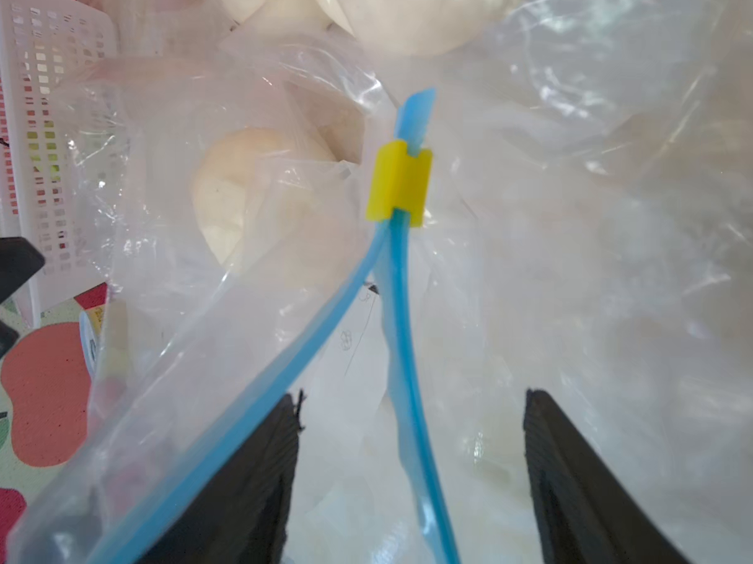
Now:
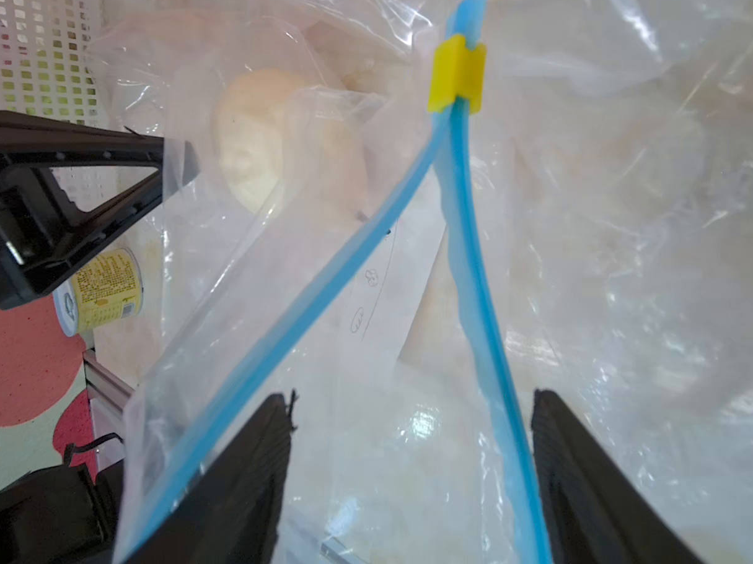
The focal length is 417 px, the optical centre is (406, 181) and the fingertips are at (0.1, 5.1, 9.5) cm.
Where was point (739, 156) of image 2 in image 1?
[709, 217]
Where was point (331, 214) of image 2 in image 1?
[305, 273]
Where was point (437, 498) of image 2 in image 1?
out of view
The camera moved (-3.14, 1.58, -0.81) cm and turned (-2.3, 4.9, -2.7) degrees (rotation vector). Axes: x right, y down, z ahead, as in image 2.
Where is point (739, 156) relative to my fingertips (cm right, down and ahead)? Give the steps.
Match in image 1: (709, 217)
Lens distortion: small
With the camera's turn undone = (709, 217) rotated by (2.3, -4.9, 2.7) degrees = (655, 211)
Parallax in x = 655 − 739 = -84 px
Pixels from centre = 655 − 406 = 249 px
Depth = (focal length × move right − pixels from centre × move ahead) / parallax = (417 × (-3.14) − 249 × (-0.81)) / (-84) = (-1309.38 − (-201.69)) / (-84) = -1107.69 / (-84) = 13.2 cm
Right of the camera = (x − centre x) × depth / focal length = (739 − 406) × 13.2 / 417 = 10.5 cm
Down from the camera = (y − centre y) × depth / focal length = (156 − 181) × 13.2 / 417 = -0.8 cm
Offset = (right, down, depth) − fingertips = (10.5, -0.8, 13.2) − (0.1, 5.1, 9.5) = (10.4, -5.9, 3.7) cm
Between the fingers? no
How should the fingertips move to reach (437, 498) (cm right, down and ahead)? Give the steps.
Match in image 1: out of view, so can't triangulate
Depth by eye ≈ 23.0 cm
Right of the camera ≈ 1.7 cm
Down from the camera ≈ 16.4 cm
Offset = (right, down, depth) − fingertips = (1.7, 16.4, 23.0) − (0.1, 5.1, 9.5) = (1.6, 11.3, 13.5) cm
Between the fingers? no
